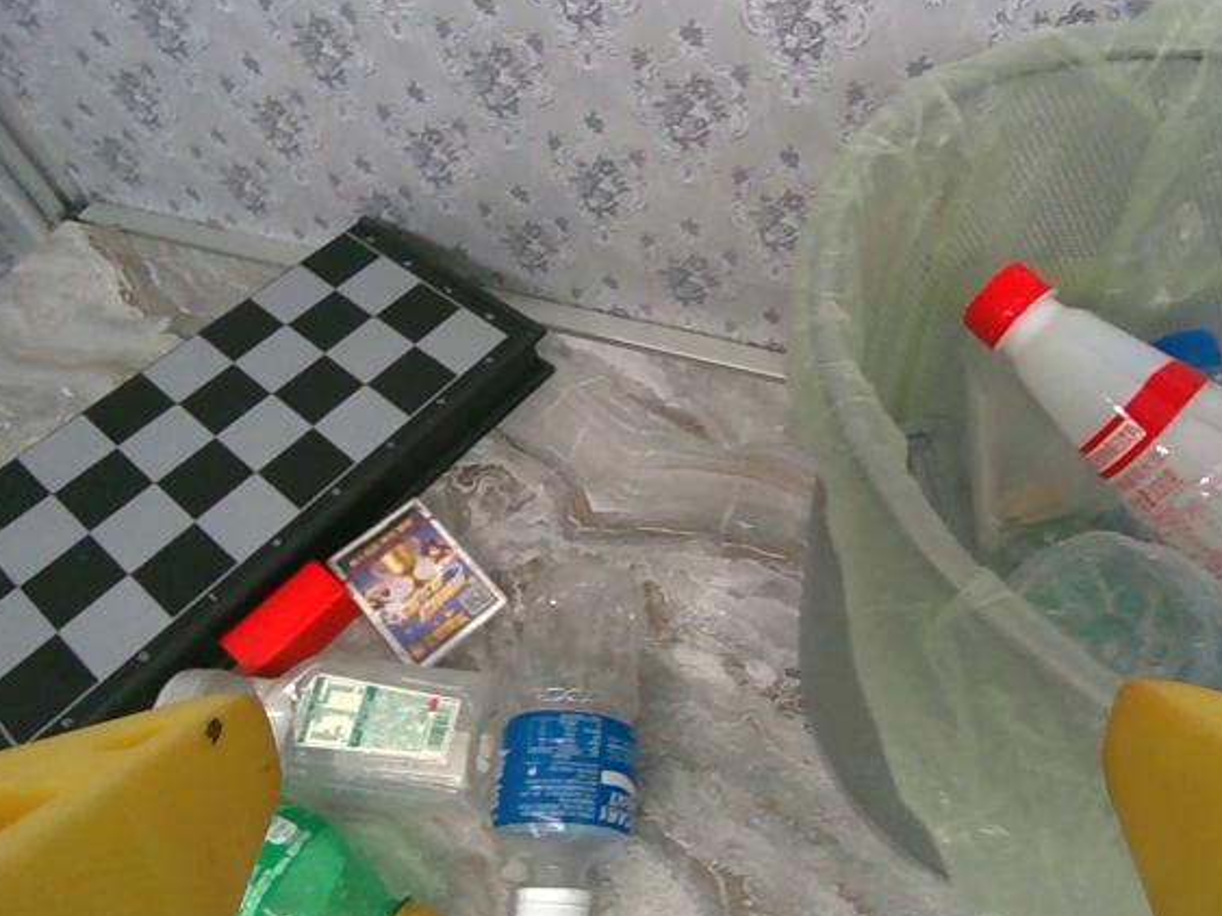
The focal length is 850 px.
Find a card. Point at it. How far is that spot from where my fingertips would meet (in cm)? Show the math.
Where the fingertips would meet: pixel (691, 730), depth ≈ 9.3 cm
Card: pixel (419, 578), depth ≈ 46.2 cm
Forward = object depth − fingertip depth = 46.2 − 9.3 = 36.9 cm
Right of the fingertips ≈ -14.4 cm
Down from the fingertips ≈ 5.7 cm
Distance = √(forward² + right² + down²) = √(36.9² + (-14.4)² + 5.7²) = 40.0 cm
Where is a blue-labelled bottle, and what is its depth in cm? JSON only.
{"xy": [565, 767], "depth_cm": 36.0}
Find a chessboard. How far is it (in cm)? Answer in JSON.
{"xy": [224, 452], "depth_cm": 48.4}
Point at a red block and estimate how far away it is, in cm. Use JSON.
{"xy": [289, 621], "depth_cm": 43.6}
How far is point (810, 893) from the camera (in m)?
0.39
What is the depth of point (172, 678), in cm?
40.5
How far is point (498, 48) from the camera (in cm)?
47.4
